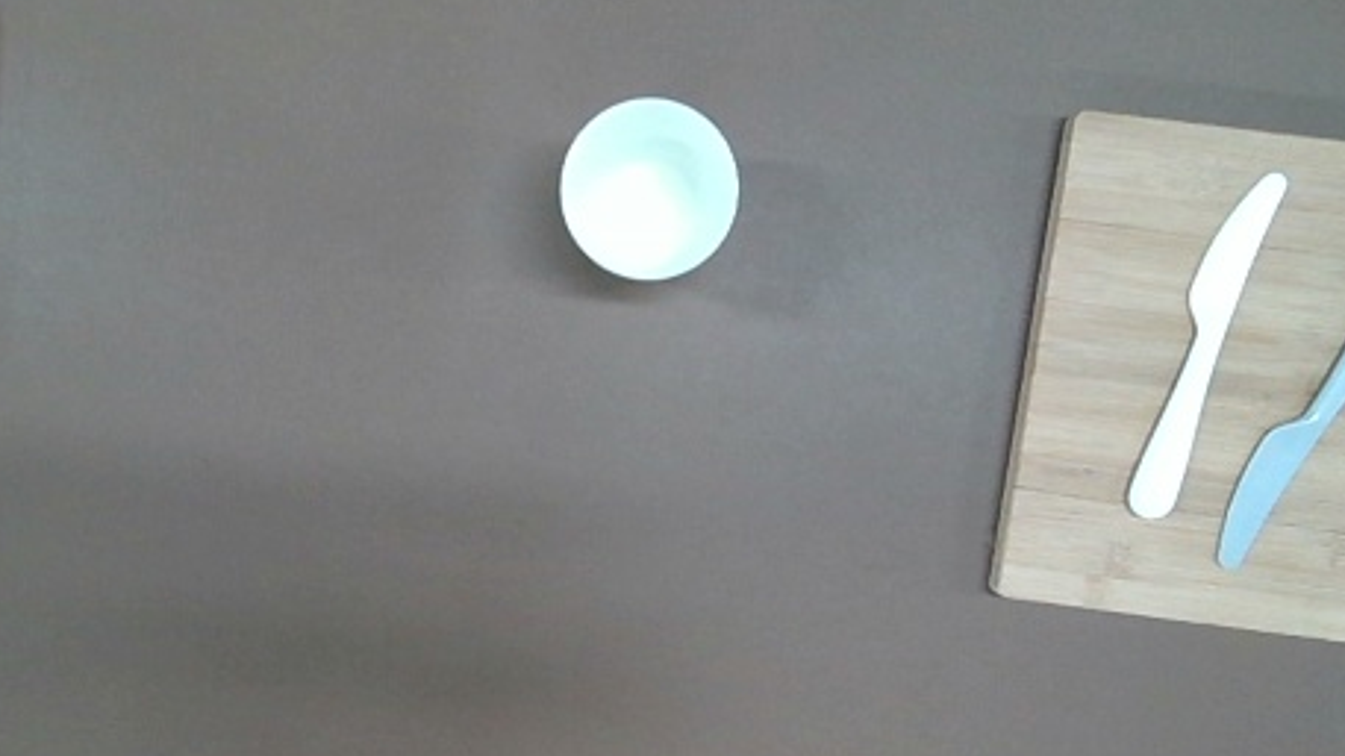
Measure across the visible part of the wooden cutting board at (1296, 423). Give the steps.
Real size ~ 23.7 cm
Edges: (1271, 629), (1332, 142)
Size in the image = sqrt((1332 - 1271)**2 + (629 - 142)**2) = 491 px
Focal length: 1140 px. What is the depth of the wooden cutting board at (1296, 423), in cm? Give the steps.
Distance from the camera = focal length * real size / size in the image = 1140 * 23.7 / 491 = 55.0 cm
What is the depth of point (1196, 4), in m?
0.546
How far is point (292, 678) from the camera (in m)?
0.604
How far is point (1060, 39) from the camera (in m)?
0.550
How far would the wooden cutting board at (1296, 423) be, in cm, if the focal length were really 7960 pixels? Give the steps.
Distance from the camera = focal length * real size / size in the image = 7960 * 23.7 / 491 = 384.2 cm
